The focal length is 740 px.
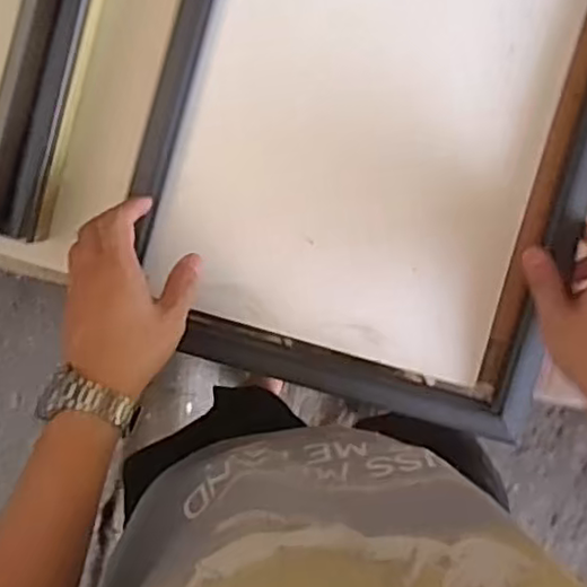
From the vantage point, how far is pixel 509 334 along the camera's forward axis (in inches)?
23.39

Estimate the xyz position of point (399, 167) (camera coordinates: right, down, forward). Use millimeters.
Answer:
(83, -102, 586)

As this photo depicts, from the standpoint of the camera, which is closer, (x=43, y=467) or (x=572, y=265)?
(x=43, y=467)

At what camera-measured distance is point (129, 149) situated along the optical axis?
566mm

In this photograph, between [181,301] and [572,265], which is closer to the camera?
[181,301]

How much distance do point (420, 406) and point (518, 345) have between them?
0.296ft

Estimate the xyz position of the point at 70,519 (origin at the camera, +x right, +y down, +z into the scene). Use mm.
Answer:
(-130, 130, 434)

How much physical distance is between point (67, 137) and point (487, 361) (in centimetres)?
37.9

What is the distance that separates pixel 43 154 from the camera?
1.748ft

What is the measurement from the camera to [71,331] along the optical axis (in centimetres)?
49.7

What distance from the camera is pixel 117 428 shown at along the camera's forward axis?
0.463 m

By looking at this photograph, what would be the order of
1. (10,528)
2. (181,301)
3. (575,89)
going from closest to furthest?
1. (10,528)
2. (181,301)
3. (575,89)

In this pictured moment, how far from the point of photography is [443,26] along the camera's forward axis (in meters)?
0.574

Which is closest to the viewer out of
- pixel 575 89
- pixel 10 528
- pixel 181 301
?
pixel 10 528

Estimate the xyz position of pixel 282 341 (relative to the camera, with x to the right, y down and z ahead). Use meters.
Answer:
(-0.010, 0.037, 0.606)

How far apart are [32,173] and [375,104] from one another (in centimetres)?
26.9

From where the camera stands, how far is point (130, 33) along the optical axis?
1.842ft

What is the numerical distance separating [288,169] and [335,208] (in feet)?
0.160

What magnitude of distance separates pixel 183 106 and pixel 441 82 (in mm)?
205

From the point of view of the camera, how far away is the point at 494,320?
0.598m

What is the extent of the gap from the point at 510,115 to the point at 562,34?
7.3 cm

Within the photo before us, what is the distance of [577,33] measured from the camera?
57.3cm
